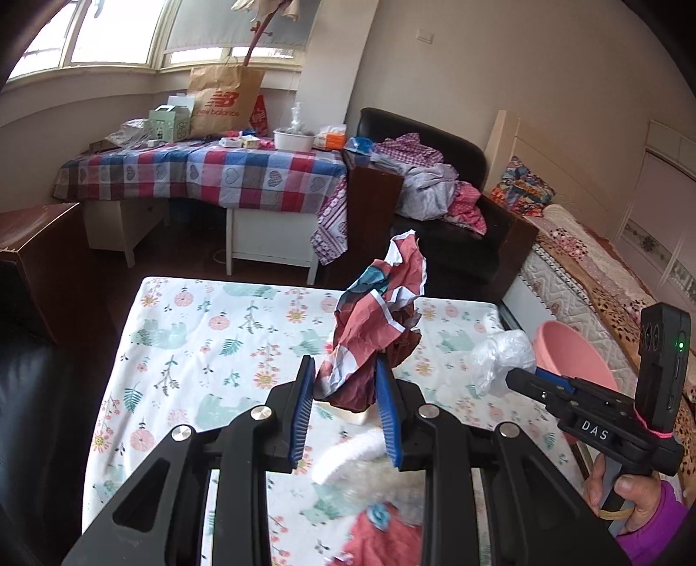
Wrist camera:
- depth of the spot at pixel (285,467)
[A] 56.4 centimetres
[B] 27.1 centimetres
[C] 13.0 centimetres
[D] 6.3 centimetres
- [D]
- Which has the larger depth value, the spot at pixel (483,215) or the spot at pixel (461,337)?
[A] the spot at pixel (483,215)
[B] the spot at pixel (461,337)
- [A]
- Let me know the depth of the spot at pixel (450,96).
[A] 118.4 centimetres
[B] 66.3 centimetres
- [A]
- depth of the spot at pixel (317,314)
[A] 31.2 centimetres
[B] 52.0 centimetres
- [A]
